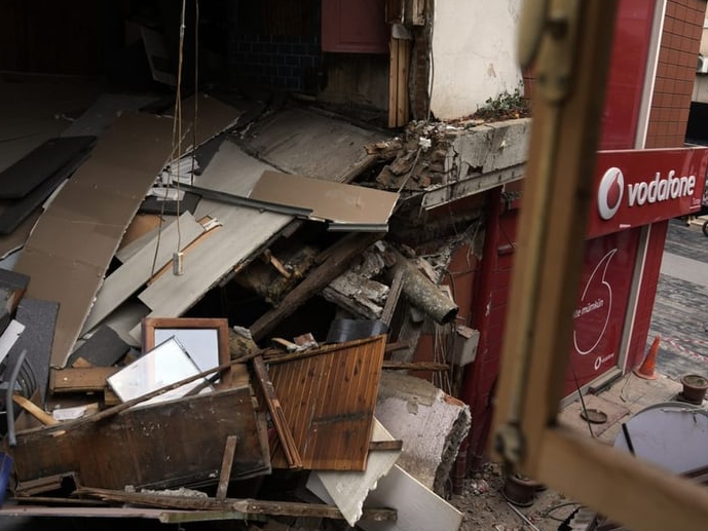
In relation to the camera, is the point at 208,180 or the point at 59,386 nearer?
the point at 59,386

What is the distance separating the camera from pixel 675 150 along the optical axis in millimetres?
10036

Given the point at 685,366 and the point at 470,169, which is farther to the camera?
the point at 685,366

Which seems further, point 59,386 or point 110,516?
point 59,386

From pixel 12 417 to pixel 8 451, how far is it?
0.75ft

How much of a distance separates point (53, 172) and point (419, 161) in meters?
3.95

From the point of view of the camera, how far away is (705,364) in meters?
12.0

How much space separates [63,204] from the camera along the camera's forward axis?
6462 millimetres

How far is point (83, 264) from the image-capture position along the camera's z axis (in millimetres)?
6007

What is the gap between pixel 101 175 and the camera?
6807mm

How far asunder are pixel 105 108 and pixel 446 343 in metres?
5.46

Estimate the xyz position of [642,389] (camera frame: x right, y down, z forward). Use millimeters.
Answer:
(5365, 2310, 11019)

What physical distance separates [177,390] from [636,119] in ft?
27.8

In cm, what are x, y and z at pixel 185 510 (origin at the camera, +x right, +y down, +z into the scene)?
(-111, 164, 419)

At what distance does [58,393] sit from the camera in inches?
204

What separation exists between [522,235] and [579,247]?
0.10 m

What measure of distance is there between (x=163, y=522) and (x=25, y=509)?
2.74 feet

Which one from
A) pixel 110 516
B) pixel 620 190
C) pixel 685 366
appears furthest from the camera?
pixel 685 366

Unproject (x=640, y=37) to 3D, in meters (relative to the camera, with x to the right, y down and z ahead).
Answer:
(4.54, -3.61, 9.36)

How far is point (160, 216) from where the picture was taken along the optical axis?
6523 mm

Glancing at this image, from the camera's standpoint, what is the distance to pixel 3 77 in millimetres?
9257

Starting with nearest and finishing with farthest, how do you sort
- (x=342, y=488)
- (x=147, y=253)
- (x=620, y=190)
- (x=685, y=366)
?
(x=342, y=488) < (x=147, y=253) < (x=620, y=190) < (x=685, y=366)

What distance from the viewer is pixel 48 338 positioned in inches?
215
